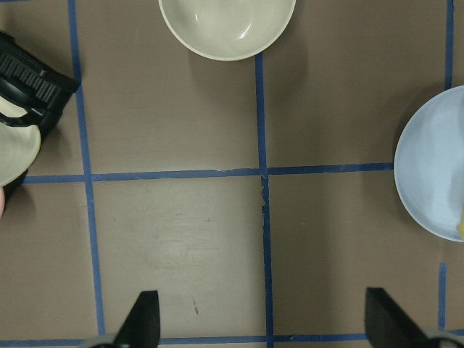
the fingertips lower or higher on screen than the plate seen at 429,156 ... lower
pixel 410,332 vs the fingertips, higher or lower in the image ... lower
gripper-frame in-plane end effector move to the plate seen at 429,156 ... right: 0.27 m; up: 0.05 m
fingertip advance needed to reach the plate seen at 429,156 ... 0.34 m
